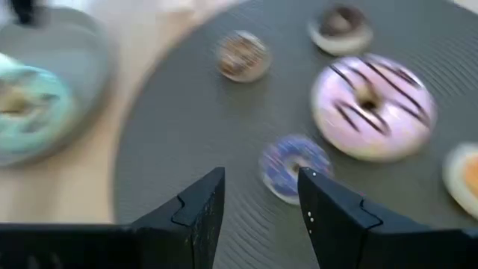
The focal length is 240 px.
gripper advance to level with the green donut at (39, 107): 4.5 inches.
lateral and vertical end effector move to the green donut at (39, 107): 7.5 inches left, 0.3 inches up.
